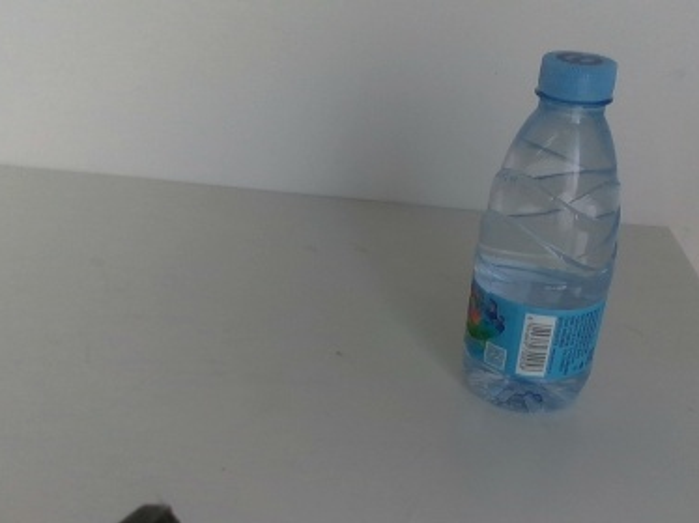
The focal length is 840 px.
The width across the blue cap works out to 2 centimeters.
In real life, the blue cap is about 3 centimeters long.
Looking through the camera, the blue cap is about 35 centimeters away.
